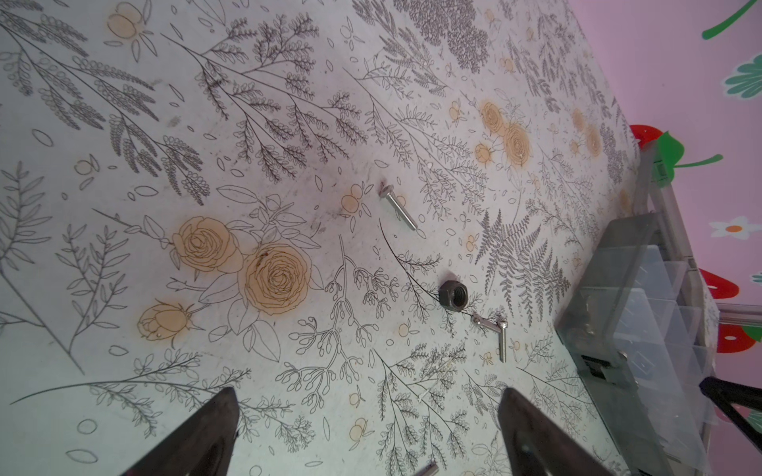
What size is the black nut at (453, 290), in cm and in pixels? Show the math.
Actual size ≈ 2.2 cm
Endpoints: (453, 280), (453, 310)
Size in pixels = 310 − 280 = 30 px
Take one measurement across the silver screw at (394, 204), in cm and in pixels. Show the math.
Actual size ≈ 3.4 cm
Endpoints: (384, 187), (408, 226)
Size in pixels = √((408 − 384)² + (226 − 187)²) = 46 px
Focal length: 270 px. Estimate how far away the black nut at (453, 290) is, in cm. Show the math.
Depth = focal length × actual size ÷ size in pixels = 270 × 2.2 ÷ 30 = 19.8 cm
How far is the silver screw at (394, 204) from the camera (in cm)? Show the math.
Depth = focal length × actual size ÷ size in pixels = 270 × 3.4 ÷ 46 = 20.0 cm
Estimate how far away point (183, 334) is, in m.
0.134
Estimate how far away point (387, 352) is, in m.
0.188
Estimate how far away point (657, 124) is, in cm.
41.3
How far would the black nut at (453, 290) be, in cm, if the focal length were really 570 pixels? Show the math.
Depth = focal length × actual size ÷ size in pixels = 570 × 2.2 ÷ 30 = 41.8 cm
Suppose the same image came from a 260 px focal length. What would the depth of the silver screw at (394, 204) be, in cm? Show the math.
Depth = focal length × actual size ÷ size in pixels = 260 × 3.4 ÷ 46 = 19.2 cm
